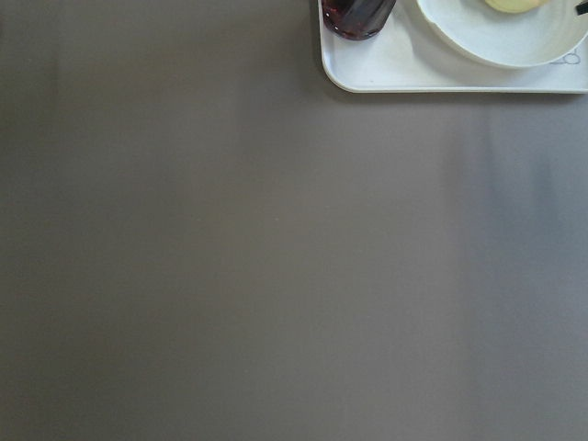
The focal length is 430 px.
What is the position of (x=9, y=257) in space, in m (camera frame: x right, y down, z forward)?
(-0.237, 0.029, 0.355)

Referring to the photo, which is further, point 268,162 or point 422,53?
point 422,53

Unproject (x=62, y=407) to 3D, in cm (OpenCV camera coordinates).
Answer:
(-18.6, 14.8, 34.2)

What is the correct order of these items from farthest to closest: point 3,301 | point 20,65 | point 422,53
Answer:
point 422,53
point 20,65
point 3,301

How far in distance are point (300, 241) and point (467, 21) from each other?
0.29 m

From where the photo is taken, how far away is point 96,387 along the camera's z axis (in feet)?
1.14

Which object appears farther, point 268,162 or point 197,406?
point 268,162

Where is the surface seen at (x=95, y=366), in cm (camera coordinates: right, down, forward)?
(-16.3, 11.7, 35.0)

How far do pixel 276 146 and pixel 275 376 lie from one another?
20.4cm

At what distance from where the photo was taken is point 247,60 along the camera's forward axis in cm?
40.6

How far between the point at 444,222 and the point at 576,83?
214 millimetres

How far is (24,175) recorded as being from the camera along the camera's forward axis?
0.37m

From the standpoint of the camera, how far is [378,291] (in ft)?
1.27

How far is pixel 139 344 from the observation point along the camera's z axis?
0.36 meters

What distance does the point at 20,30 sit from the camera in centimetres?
38.5

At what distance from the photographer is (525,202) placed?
1.369ft

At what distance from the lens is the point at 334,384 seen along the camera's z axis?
36.9 cm

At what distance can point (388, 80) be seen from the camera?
0.42 meters

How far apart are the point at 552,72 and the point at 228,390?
44.5 cm

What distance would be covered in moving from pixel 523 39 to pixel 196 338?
1.437 ft

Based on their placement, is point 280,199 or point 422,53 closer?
point 280,199

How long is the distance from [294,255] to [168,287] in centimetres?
11.2

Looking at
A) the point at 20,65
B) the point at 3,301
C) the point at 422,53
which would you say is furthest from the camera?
the point at 422,53
